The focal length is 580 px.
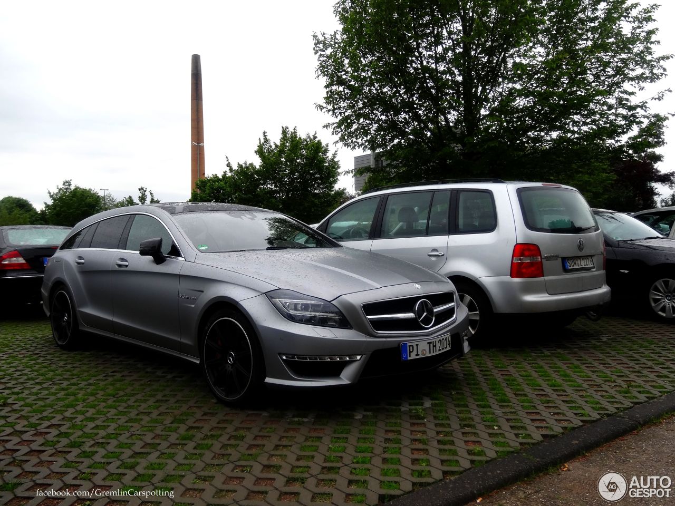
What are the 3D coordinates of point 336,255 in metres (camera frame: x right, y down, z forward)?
(-0.01, 0.02, 4.96)

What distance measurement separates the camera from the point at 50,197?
5494 centimetres

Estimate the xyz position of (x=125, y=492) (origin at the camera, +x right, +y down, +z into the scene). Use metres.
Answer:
(-1.07, 1.21, 2.93)

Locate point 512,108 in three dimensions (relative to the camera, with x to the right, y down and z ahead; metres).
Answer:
(4.05, -3.33, 13.41)

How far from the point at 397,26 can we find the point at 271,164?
21353 mm

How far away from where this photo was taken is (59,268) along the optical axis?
6402 millimetres

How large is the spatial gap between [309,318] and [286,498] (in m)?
1.26

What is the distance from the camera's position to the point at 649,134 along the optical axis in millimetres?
14477

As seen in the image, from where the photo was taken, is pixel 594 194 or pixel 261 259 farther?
pixel 594 194

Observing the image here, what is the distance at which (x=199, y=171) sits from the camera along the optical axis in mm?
59219

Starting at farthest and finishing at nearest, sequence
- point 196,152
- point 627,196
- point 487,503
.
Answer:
point 196,152 → point 627,196 → point 487,503

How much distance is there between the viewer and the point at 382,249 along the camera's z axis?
22.4ft

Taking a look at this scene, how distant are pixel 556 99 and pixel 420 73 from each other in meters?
3.32

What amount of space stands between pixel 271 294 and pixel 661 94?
14.4 meters

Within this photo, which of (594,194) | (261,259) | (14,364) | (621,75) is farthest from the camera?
(594,194)

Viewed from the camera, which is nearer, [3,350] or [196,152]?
[3,350]

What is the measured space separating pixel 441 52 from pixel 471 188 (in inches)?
368

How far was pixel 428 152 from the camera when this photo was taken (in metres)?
14.6

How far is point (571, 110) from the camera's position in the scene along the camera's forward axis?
13547 mm

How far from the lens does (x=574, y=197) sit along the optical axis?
6320 mm

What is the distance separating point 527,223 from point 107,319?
4164 mm

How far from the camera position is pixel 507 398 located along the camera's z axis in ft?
14.5

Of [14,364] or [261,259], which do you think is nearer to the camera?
[261,259]
